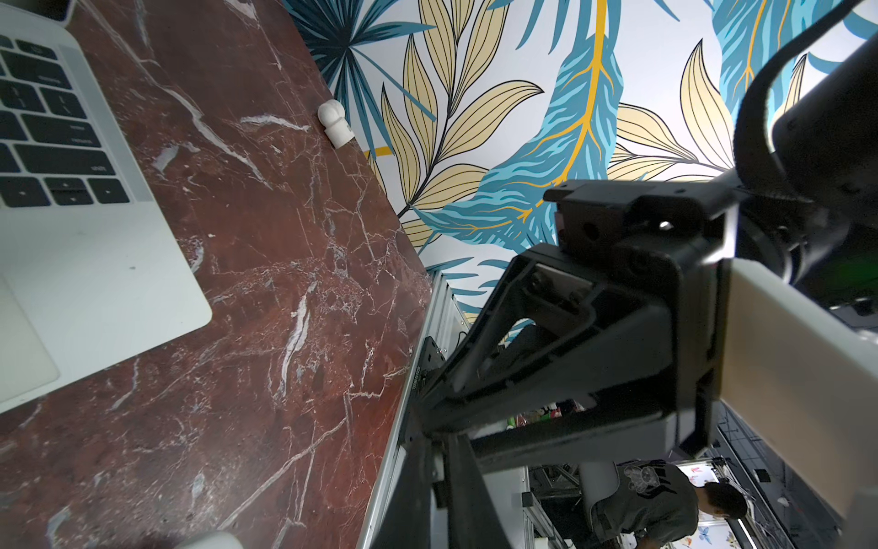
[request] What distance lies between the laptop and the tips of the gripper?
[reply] Approximately 23.0 cm
